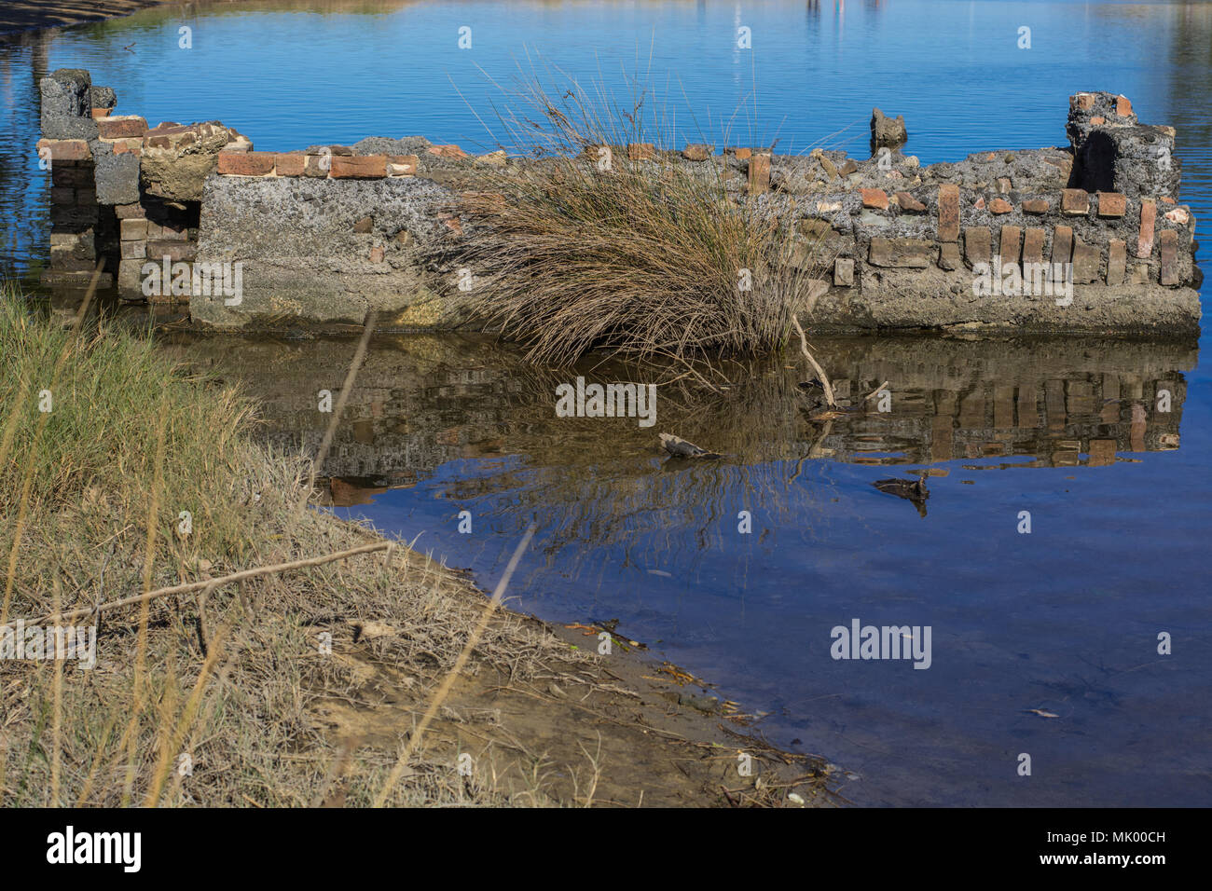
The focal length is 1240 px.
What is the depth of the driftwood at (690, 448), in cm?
536.7
